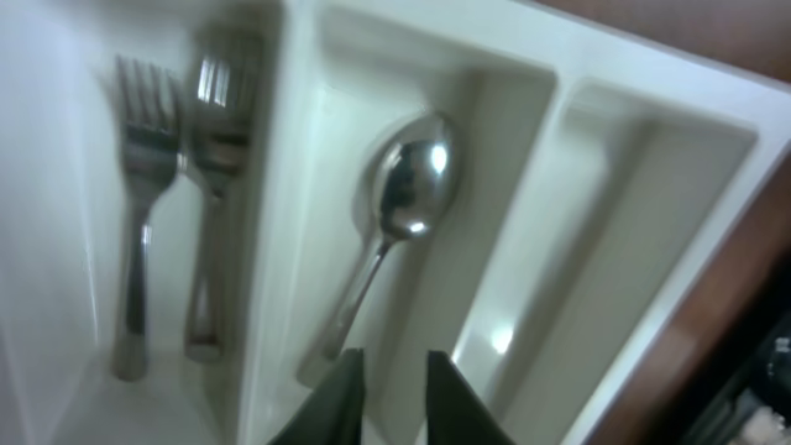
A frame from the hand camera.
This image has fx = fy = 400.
(1) Should the end effector go left or right so it's aligned with the spoon at [415, 178]?
Solution: right
(2) What's the approach-axis offset to the spoon at [415, 178] from the fingertips? A rough figure will do. Write numbers in words.
Solution: thirteen centimetres
